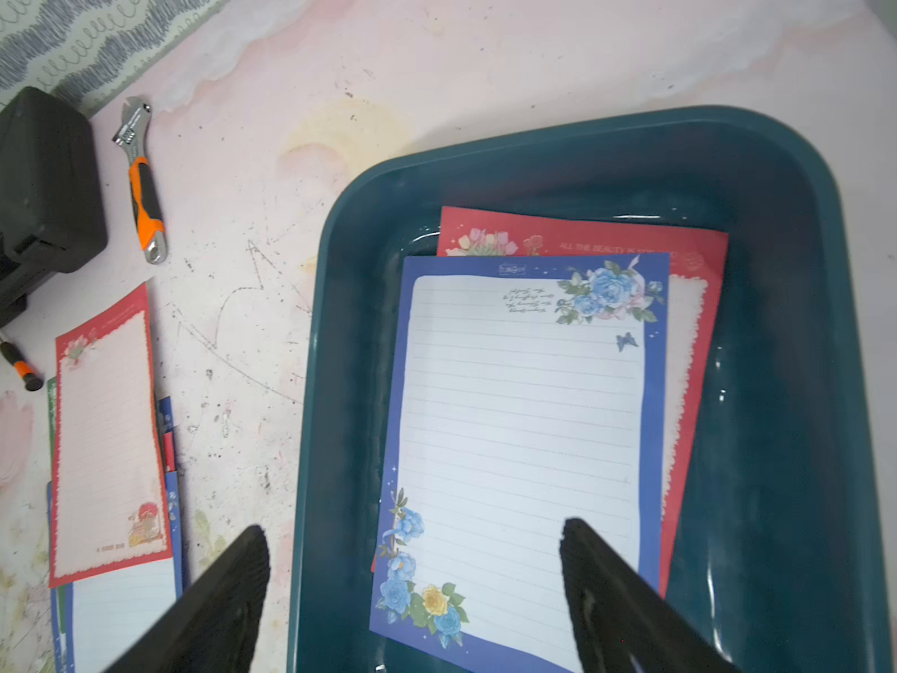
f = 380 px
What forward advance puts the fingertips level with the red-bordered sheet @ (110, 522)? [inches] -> 7.4 inches
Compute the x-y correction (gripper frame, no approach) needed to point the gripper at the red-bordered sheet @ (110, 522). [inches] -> 11.7 inches left, 9.3 inches down
